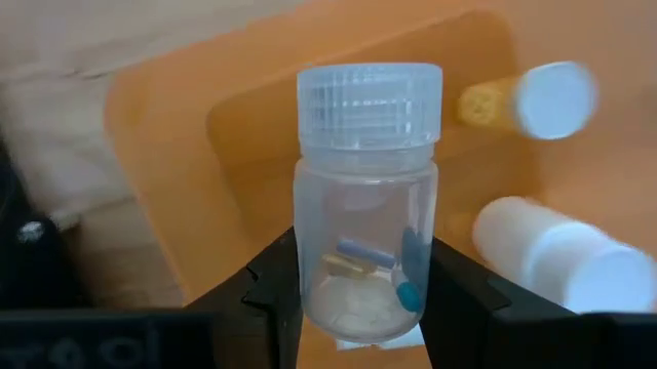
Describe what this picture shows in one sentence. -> A black gripper holds a small clear plastic bottle with a few pills inside above an orange tray, with other small containers lying nearby.
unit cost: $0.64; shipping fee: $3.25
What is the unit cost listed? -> $0.64
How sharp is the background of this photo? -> Blurry and out of focus
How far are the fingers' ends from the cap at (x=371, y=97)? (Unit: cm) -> 5.5 cm
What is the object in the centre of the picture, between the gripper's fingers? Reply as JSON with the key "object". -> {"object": "small clear plastic bottle with a screw cap"}
